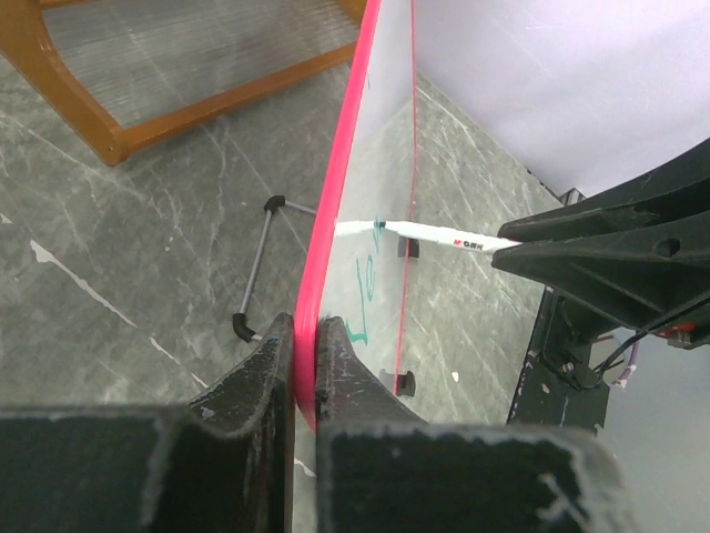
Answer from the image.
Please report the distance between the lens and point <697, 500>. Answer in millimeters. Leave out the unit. 602
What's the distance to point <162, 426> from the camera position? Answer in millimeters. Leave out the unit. 33
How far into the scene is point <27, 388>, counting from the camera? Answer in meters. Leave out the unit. 0.300
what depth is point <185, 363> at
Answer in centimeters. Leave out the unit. 36.1
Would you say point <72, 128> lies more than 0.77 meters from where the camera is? Nope
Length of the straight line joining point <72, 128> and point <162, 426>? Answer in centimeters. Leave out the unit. 45.7
